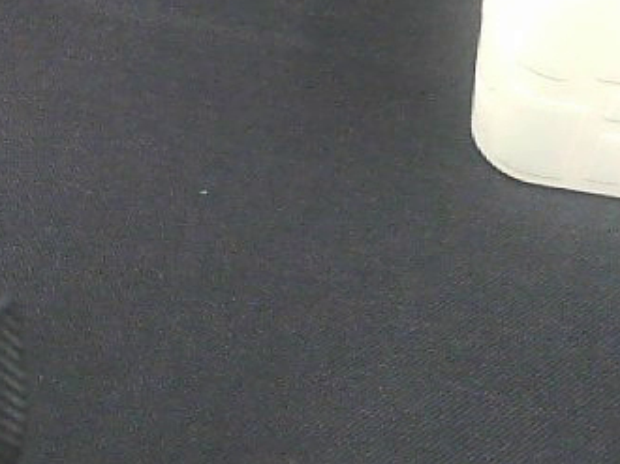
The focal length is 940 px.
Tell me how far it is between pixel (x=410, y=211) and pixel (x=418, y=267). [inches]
approx. 1.1 in
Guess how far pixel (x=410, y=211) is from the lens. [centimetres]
approx. 42.4 cm
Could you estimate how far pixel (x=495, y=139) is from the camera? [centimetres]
approx. 42.2 cm
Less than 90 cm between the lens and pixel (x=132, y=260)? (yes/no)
yes
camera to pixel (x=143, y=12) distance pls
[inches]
approx. 19.1 in
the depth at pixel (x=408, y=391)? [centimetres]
approx. 37.9 cm
